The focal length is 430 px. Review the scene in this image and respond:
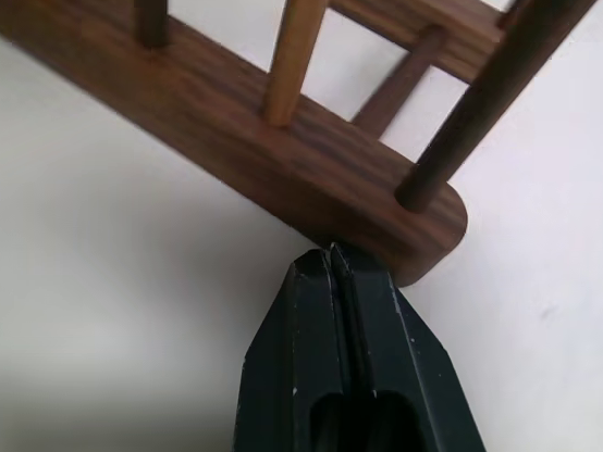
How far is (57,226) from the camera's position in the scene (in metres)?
0.094

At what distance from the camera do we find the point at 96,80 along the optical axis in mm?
108

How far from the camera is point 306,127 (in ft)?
0.323

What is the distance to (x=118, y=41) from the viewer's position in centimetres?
10.2

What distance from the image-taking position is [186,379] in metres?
0.084

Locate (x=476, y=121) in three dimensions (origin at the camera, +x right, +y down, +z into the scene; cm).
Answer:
(2.9, -1.8, 7.3)

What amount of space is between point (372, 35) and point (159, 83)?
0.310 feet

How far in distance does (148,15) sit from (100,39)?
0.015 meters

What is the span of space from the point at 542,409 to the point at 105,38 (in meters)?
0.134

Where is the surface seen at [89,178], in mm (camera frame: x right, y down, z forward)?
(-52, -12, 102)

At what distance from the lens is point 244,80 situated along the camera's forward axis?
0.335ft

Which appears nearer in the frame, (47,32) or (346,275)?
(346,275)

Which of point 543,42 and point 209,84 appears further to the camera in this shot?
point 209,84

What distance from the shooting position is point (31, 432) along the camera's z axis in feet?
0.242

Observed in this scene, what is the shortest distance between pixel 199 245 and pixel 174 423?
39 millimetres

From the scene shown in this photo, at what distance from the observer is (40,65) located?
0.380 feet

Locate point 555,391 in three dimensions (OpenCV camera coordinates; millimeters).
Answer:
(59, 39, 101)

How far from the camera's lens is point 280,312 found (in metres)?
0.072

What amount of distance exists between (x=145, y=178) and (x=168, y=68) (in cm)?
2.7
